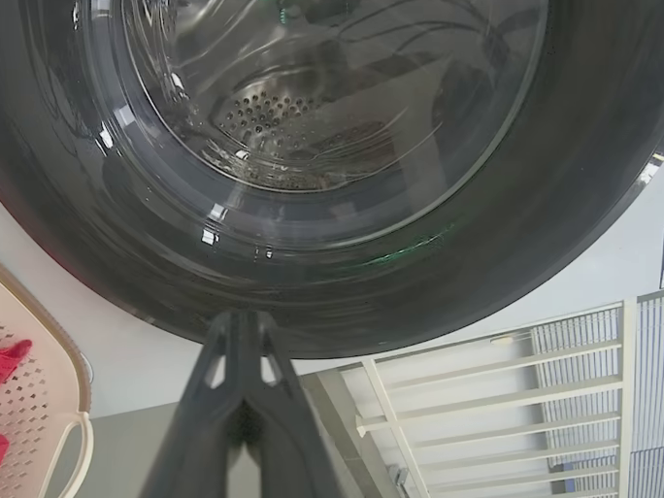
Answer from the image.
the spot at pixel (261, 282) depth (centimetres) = 40.1
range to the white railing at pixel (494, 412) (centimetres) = 172.3
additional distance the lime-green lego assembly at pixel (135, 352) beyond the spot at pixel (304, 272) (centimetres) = not in the image
